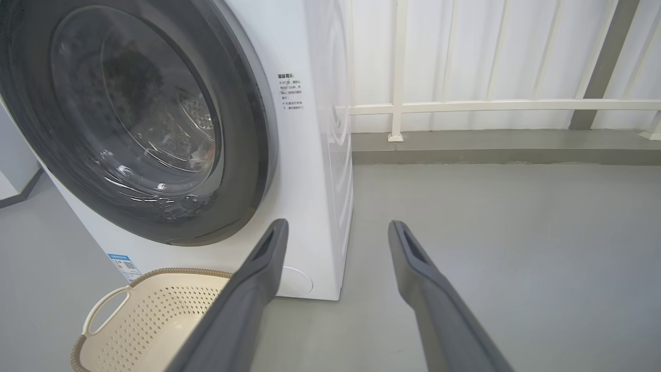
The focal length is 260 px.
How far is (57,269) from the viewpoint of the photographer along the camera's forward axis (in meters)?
0.745

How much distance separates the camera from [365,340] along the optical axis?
497mm

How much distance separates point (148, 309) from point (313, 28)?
633mm

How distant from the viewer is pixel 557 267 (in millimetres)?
601

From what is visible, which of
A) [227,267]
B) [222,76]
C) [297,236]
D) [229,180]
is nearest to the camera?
[222,76]

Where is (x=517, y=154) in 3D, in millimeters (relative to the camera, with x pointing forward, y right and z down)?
(1032, 774, -125)

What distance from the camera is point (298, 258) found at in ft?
1.637

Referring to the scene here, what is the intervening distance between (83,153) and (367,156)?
89.2 centimetres

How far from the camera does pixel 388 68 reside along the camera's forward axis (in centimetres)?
101.7

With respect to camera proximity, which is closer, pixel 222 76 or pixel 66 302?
pixel 222 76

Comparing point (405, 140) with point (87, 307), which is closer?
point (87, 307)

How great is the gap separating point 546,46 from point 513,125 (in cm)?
33.6

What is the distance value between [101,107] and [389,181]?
0.873 metres

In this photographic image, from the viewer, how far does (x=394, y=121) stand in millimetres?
1078

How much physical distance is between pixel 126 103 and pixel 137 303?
40.7 centimetres

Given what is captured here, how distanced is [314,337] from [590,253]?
72.7 cm

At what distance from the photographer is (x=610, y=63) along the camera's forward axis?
35.61 inches

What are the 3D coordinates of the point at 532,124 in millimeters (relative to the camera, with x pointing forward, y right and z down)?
(1135, 928, -277)

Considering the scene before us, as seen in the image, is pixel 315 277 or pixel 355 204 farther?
pixel 355 204

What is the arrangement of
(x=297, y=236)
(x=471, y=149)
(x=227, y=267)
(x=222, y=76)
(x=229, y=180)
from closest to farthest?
1. (x=222, y=76)
2. (x=229, y=180)
3. (x=297, y=236)
4. (x=227, y=267)
5. (x=471, y=149)

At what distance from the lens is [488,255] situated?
660 mm

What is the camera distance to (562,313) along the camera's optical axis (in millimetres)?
503

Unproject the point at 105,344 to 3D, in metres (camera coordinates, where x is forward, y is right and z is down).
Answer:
(0.448, -0.416, 0.297)
